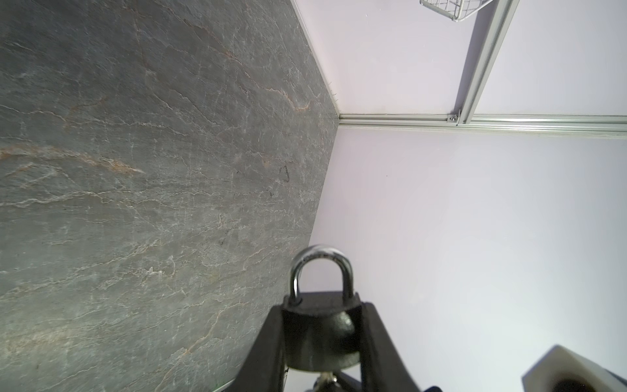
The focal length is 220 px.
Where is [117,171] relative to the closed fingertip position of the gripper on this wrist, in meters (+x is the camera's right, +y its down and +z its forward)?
(-0.208, -0.072, 0.136)

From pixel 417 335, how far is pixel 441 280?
0.489ft

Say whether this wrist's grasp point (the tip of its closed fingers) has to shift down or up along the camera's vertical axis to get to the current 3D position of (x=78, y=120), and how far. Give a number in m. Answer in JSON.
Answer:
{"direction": "up", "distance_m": 0.112}

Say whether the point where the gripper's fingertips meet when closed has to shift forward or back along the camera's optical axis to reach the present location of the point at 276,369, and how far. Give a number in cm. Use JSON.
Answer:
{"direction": "back", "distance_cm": 2.6}

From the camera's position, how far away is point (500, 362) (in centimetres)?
52.2

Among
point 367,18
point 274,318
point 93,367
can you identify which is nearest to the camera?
point 274,318

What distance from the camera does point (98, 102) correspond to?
0.21 m

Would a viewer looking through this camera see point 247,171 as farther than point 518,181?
No

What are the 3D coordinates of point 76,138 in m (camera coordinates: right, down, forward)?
(-0.219, -0.047, 0.200)

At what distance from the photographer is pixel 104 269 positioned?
230 millimetres

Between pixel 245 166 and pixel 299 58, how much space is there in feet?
0.93

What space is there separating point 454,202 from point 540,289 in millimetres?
262

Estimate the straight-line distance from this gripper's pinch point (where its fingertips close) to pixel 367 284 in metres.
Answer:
0.62

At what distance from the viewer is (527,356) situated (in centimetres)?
50.9

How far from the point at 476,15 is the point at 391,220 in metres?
0.48

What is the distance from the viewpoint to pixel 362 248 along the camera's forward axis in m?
0.69

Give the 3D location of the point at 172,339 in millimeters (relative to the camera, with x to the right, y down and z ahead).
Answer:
(-205, 193, 311)

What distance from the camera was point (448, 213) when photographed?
637 mm

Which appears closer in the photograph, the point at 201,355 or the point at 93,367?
the point at 93,367

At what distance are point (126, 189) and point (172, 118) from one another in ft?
0.31

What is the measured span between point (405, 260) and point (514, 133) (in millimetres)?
464

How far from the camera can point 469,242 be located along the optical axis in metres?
0.60

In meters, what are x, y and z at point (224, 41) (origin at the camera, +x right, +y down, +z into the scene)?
(-0.137, -0.207, 0.323)

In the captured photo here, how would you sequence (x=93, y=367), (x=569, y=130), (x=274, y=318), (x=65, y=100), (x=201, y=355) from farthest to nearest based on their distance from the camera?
1. (x=569, y=130)
2. (x=201, y=355)
3. (x=93, y=367)
4. (x=65, y=100)
5. (x=274, y=318)

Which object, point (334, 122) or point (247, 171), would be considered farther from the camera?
point (334, 122)

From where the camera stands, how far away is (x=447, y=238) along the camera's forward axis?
24.49 inches

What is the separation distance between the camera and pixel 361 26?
0.51m
